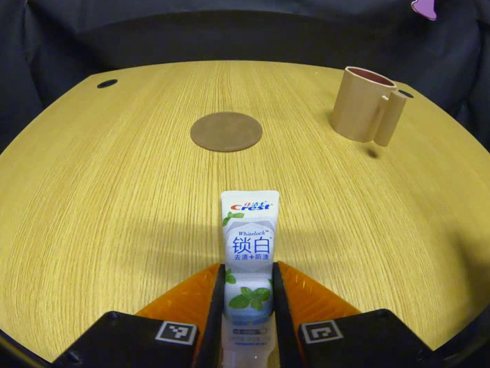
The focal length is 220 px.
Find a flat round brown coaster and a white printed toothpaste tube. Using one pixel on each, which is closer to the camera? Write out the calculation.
Flat round brown coaster: pixel (225, 131), depth ≈ 28.4 cm
White printed toothpaste tube: pixel (249, 249), depth ≈ 12.9 cm
Comparison: 12.9 < 28.4
Answer: white printed toothpaste tube
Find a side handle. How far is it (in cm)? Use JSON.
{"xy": [390, 119], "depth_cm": 22.0}
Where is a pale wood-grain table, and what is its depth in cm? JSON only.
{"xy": [86, 201], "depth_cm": 19.0}
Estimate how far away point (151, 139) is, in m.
0.267
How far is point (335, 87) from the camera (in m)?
0.449
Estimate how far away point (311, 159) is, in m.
0.255
